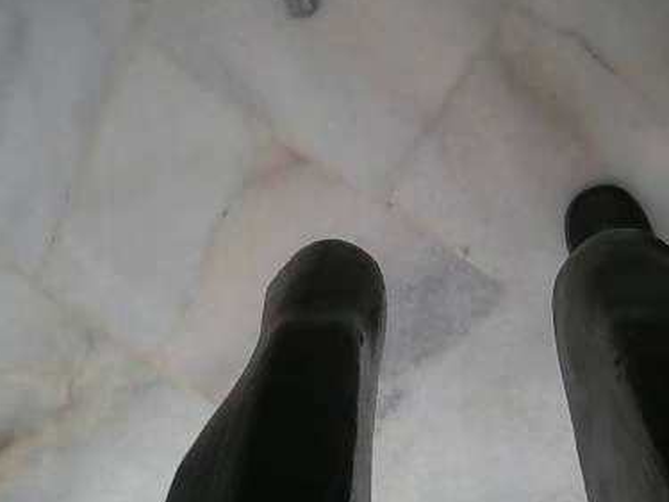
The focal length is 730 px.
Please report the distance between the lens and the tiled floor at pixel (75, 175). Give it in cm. 66.7 cm
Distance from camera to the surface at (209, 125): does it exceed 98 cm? no
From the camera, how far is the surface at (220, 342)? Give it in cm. 65.4 cm
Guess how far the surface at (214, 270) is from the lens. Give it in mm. 646 mm
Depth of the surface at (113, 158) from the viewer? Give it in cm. 65.5 cm
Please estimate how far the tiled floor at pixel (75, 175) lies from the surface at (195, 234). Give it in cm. 11.8 cm
